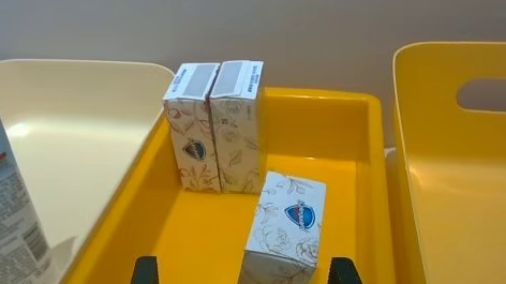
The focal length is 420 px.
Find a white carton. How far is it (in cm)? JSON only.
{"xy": [282, 250], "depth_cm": 20.4}
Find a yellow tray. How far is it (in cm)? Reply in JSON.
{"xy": [322, 134], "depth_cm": 39.0}
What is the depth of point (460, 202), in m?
0.36
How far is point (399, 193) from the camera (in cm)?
27.2
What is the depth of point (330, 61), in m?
0.38
